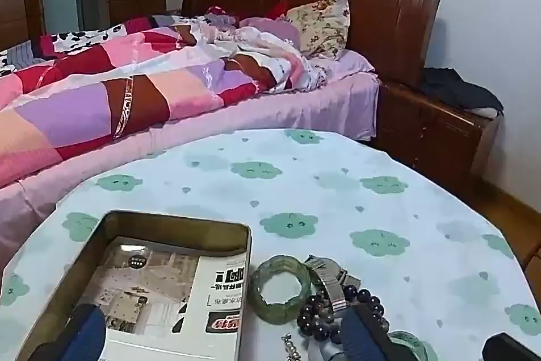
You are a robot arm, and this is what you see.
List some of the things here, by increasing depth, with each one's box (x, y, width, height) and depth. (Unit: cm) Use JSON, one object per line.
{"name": "black bead bracelet", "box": [296, 285, 92, 60], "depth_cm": 27.8}
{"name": "green jade bangle", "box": [249, 255, 62, 70], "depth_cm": 29.3}
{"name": "wooden nightstand", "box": [371, 81, 131, 117], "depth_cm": 123.3}
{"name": "dark folded clothing", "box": [420, 68, 84, 46], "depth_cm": 130.3}

